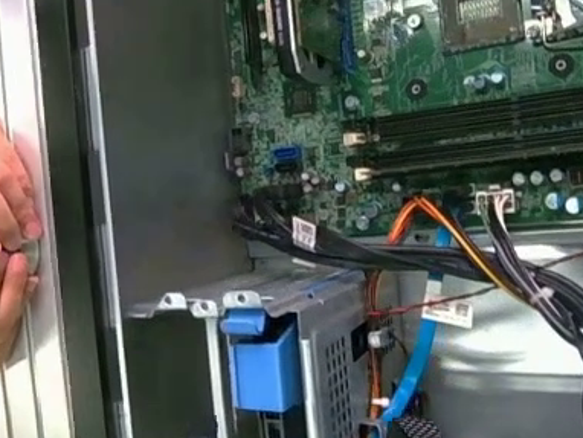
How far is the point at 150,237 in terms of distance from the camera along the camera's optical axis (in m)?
0.289

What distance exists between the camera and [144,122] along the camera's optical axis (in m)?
0.293

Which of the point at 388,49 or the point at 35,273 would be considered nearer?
the point at 388,49

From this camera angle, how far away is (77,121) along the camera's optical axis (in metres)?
0.253

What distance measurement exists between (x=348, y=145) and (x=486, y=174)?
0.076 meters

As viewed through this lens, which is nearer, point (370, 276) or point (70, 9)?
point (70, 9)

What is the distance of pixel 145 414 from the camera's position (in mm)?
279

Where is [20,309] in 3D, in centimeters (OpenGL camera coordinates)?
(-23.3, -7.8, -51.2)

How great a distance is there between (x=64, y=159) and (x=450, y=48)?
0.213 m

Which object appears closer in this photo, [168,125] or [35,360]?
[168,125]

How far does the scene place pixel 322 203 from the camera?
374 mm

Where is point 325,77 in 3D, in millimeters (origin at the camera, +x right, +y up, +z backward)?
(19, 79, -338)

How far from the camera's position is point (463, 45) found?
1.093ft

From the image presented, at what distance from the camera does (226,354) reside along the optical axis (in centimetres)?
25.3

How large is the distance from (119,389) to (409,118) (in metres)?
0.210

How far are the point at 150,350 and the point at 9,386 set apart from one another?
0.320 m

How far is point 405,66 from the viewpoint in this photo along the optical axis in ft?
1.148

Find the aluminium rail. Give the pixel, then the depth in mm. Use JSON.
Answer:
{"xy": [26, 141], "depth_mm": 506}
